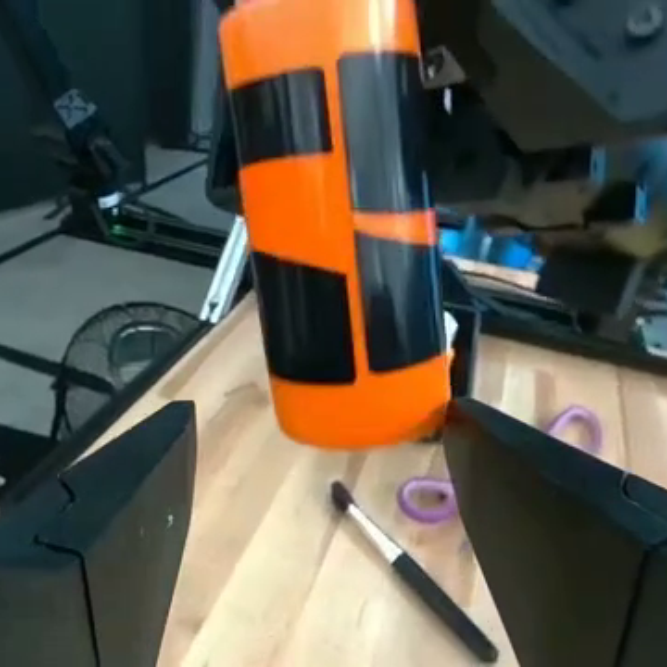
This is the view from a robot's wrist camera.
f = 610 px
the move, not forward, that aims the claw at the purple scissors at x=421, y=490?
Jog 8.6 centimetres to the right and 19.0 centimetres down.
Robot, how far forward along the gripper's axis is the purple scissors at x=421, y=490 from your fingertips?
That'd be 25.0 centimetres.
